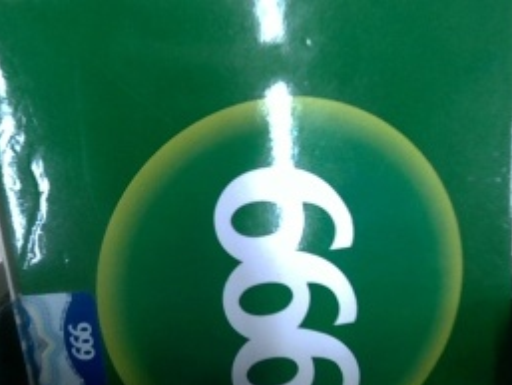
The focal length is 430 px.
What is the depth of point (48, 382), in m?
0.057
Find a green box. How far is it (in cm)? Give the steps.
Pixel: (248, 150)
Edges: (4, 239), (511, 239)
Size in the image = 511 − 4 = 507 px
True size ≈ 6.5 cm
Distance from the camera = focal length × true size / size in the image = 430 × 6.5 / 507 = 5.5 cm
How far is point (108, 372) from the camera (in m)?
0.063
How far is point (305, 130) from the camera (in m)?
0.052
